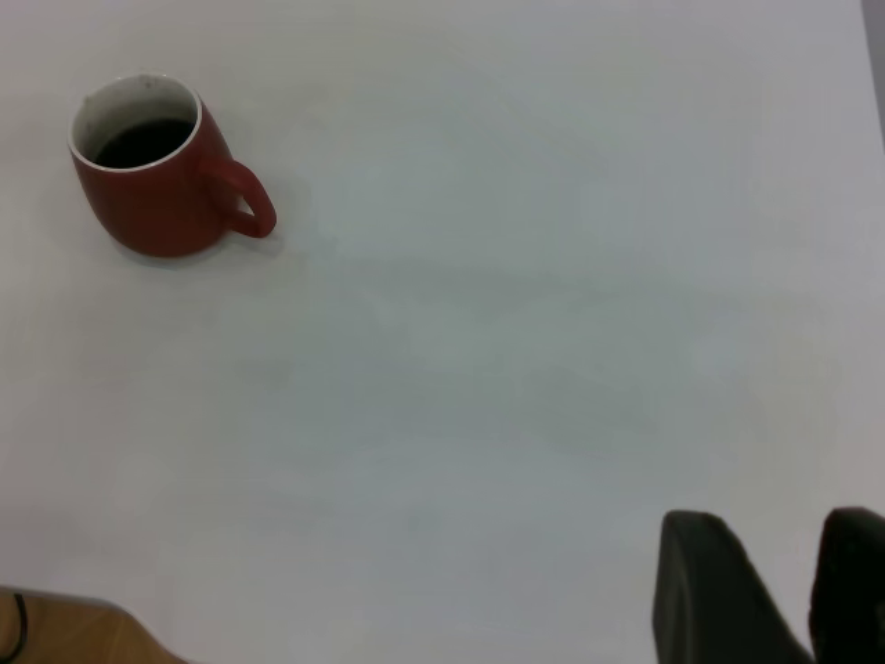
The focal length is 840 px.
[request] Which side of the photo is the red cup on, right or left?
[reply] left
[request] Suppose the red cup gets nudged to the left in the picture; would it end up more centred?
[reply] no
